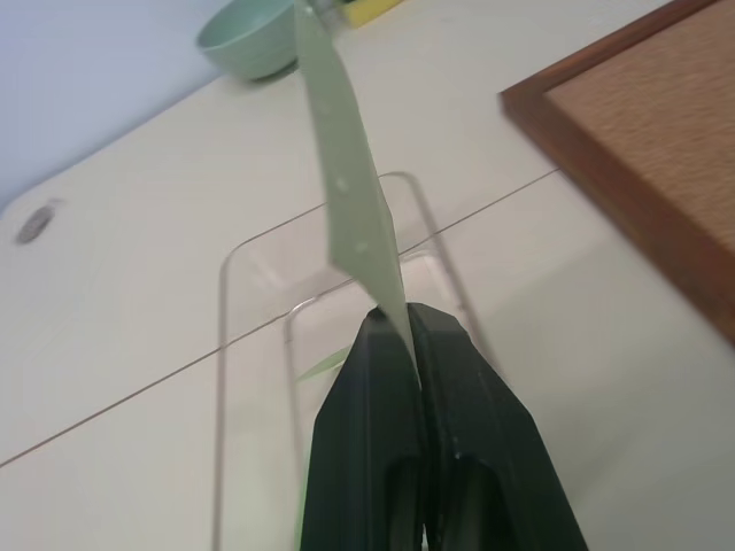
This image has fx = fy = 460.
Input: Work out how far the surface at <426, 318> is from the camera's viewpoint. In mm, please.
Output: 83mm
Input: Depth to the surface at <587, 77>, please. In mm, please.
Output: 258mm
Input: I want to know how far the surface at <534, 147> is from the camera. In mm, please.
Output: 260mm
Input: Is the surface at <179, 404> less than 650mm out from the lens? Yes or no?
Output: yes
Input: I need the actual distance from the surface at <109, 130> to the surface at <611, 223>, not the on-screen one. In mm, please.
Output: 602mm
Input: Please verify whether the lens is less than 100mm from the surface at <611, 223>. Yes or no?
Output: no
